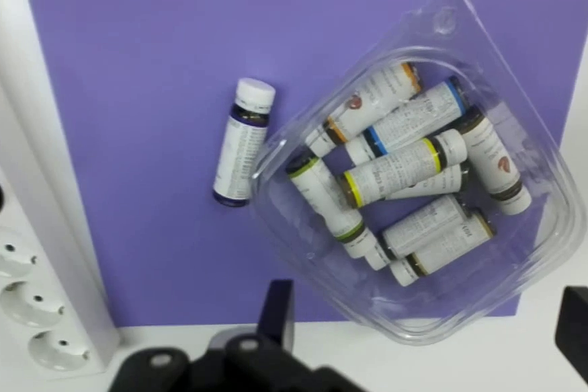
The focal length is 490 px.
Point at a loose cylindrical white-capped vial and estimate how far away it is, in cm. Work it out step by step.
Location: (241, 151)
Edges: (226, 204), (259, 81)
Size in the image = √((259 − 226)² + (204 − 81)²) = 127 px
Real size ≈ 7.9 cm
Distance from the camera = focal length × real size / size in the image = 490 × 7.9 / 127 = 30.5 cm
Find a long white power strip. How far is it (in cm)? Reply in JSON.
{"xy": [19, 216], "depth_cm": 29.7}
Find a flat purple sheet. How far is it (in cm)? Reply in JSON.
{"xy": [146, 222], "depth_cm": 34.6}
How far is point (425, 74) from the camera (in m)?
0.306
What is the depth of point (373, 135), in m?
0.302
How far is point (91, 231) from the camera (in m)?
0.346
